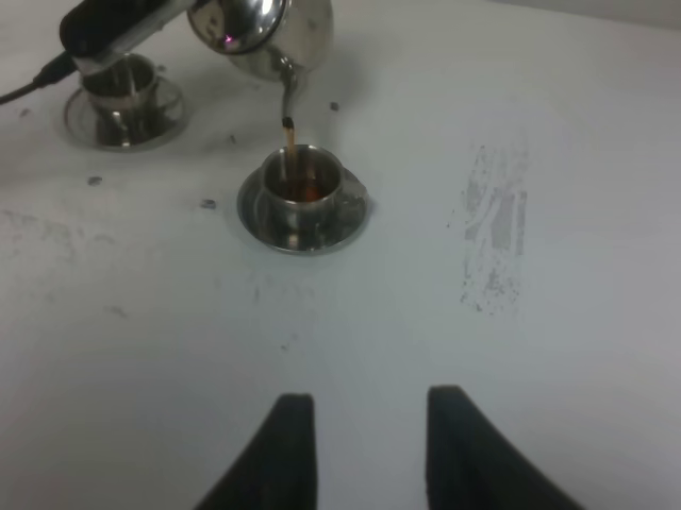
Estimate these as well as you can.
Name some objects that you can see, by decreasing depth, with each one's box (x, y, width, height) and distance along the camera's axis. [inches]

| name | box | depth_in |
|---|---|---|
| metal saucer | [64, 76, 123, 76] | 20.2 |
| metal cup | [81, 54, 82, 93] | 20.1 |
| metal cup | [261, 144, 84, 87] | 18.1 |
| metal saucer | [237, 169, 132, 85] | 18.1 |

